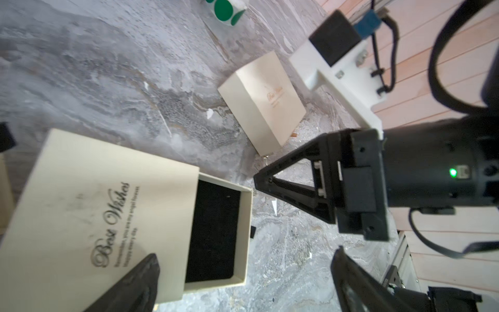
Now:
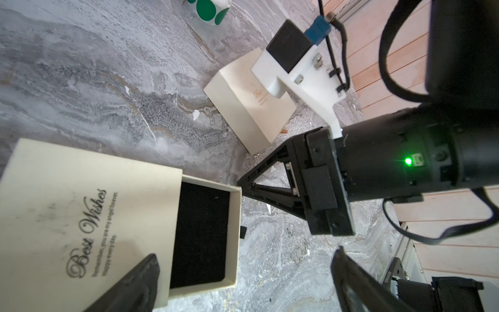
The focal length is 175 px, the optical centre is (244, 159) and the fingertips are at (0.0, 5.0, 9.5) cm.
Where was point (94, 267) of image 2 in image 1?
[116, 257]
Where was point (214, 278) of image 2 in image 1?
[223, 275]
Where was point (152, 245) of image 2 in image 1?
[169, 239]
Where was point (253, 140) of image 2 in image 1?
[263, 142]
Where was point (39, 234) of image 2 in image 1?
[68, 222]
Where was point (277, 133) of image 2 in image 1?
[288, 136]
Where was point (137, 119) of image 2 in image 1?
[155, 114]
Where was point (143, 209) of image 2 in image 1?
[163, 204]
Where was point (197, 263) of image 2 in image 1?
[208, 260]
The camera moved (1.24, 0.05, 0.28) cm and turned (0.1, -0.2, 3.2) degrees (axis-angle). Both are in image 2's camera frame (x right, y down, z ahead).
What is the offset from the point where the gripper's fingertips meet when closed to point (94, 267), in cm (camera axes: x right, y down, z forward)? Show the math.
In image 1: (116, 257)
Lens distortion: small
Corrected for the turn = (116, 257) rotated by (-0.1, 0.2, -3.2) degrees = (122, 264)
Disparity in x = 122 - 94 = 28 px
Pixels from centre = 122 - 244 = -122 px
Depth = (focal length * move right - pixels from centre * move ahead) / disparity = (175 * 1.24 - (-122) * 0.28) / 28 = (217 - (-34.16)) / 28 = 251.16 / 28 = 9.0 cm
Right of the camera ~ -7.7 cm
Down from the camera ~ 5.2 cm
Offset = (right, down, depth) - fingertips = (-7.7, 5.2, 9.0) - (0.0, 5.0, 9.5) = (-7.7, 0.2, -0.5) cm
Would closing now pinch that exact spot? no
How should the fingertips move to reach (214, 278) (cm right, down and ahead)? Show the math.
In image 1: (223, 275)
Lens distortion: small
Corrected for the turn = (223, 275) rotated by (-0.1, 0.2, -3.2) degrees = (230, 276)
Disparity in x = 230 - 214 = 16 px
Pixels from centre = 230 - 244 = -14 px
Depth = (focal length * move right - pixels from centre * move ahead) / disparity = (175 * 1.24 - (-14) * 0.28) / 16 = (217 - (-3.92)) / 16 = 220.92 / 16 = 13.8 cm
Right of the camera ~ -2.4 cm
Down from the camera ~ 8.8 cm
Offset = (right, down, depth) - fingertips = (-2.4, 8.8, 13.8) - (0.0, 5.0, 9.5) = (-2.4, 3.8, 4.3) cm
Would closing now pinch that exact spot? no
